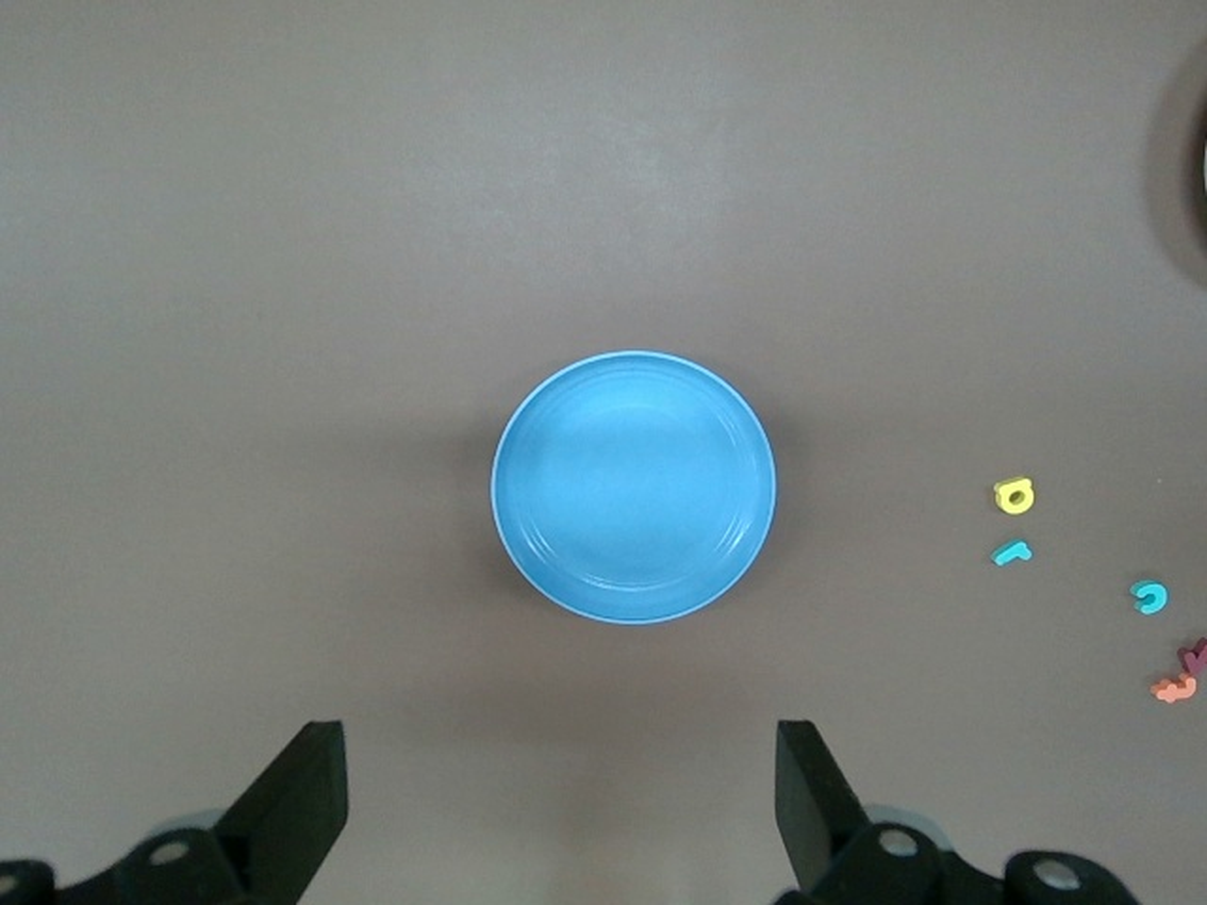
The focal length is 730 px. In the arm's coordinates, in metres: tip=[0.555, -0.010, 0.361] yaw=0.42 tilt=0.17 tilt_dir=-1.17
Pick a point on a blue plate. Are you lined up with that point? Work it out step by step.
Blue plate: pixel (634, 466)
Going straight down, the gripper lands at: (595, 415)
Offset right in the image ≈ 0.027 m
Offset up in the image ≈ -0.037 m
Image right, in the arm's axes = (cos(yaw), sin(yaw)) = (cos(0.42), sin(0.42)) = (0.913, 0.408)
Image up, in the arm's axes = (-sin(yaw), cos(yaw)) = (-0.408, 0.913)
Move = offset right · image right + offset up · image up = 0.027 · (0.913, 0.408) + (-0.037) · (-0.408, 0.913) = (0.040, -0.023) m
Goal = tip + move = (0.555, -0.010) + (0.040, -0.023) = (0.595, -0.033) m
Length of the move = √(0.040² + (-0.023)²) = 0.046 m
Lined up (within 0.02 m)? 0.046 ≥ 0.02, so no
